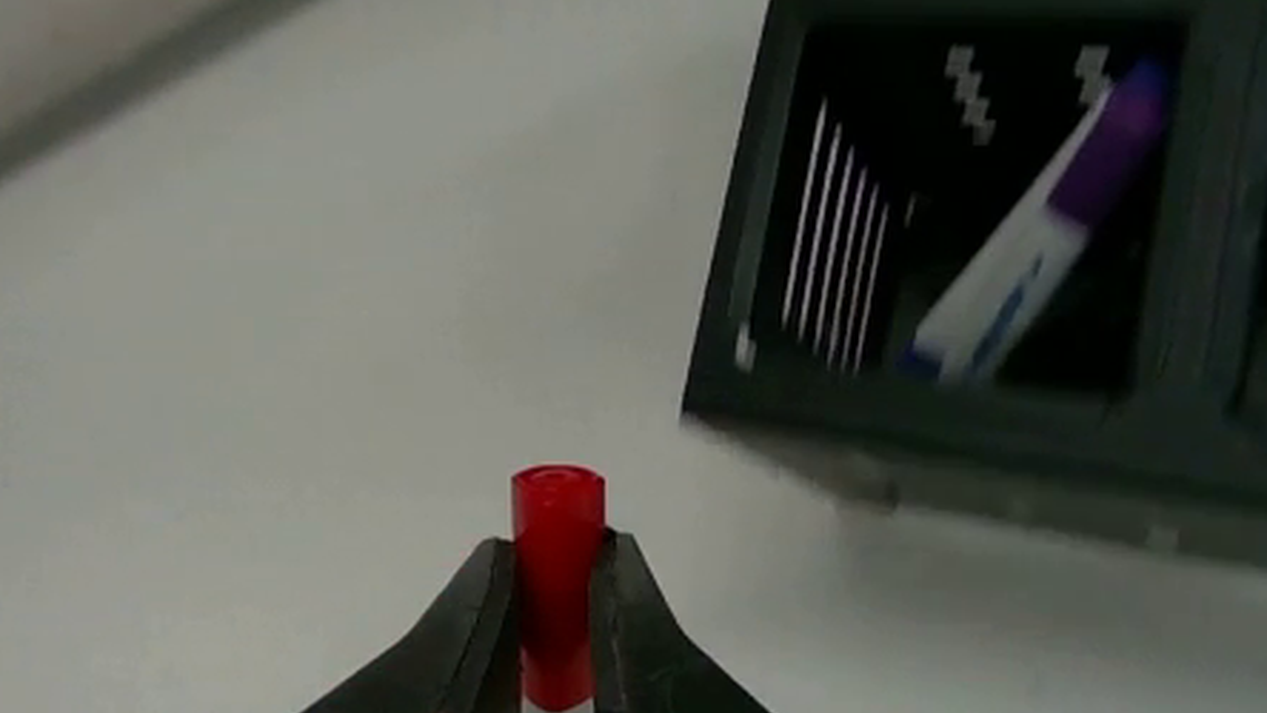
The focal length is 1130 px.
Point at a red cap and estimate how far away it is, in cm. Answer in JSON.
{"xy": [555, 494], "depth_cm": 14.2}
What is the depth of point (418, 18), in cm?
47.9
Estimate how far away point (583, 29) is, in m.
0.44
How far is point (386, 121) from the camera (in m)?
0.47
